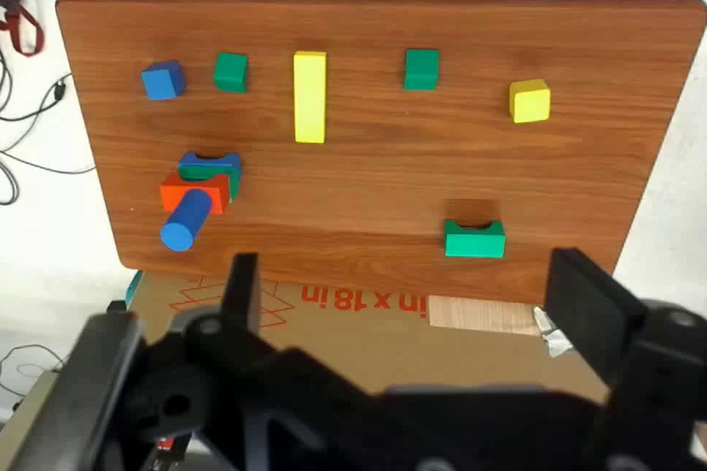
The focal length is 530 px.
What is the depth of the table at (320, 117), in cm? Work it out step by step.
Real span ≈ 58.8 cm
Endpoints: (79, 98), (661, 145)
Apparent span = √((661 − 79)² + (145 − 98)²) = 584 px
Depth = focal length × real span / apparent span = 530 × 58.8 / 584 = 53.4 cm
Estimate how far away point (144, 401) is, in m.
0.109
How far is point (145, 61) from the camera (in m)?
0.536
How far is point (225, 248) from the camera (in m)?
0.654
